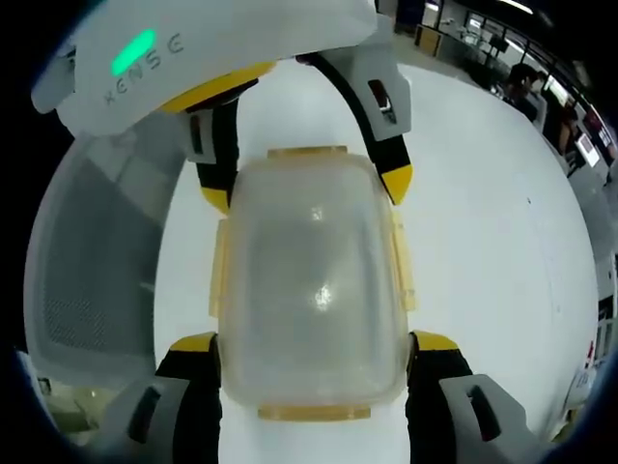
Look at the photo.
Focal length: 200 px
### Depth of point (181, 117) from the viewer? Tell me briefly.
Depth: 8.5 centimeters.

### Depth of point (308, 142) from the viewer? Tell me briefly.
Depth: 24.8 centimeters.

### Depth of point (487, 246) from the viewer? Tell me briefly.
Depth: 18.7 centimeters.

